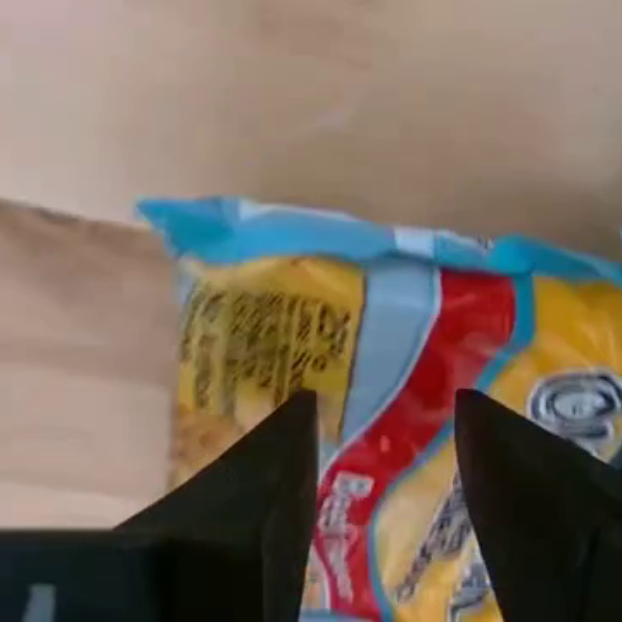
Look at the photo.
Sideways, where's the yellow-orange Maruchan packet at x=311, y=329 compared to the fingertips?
Just about 0.016 m to the left.
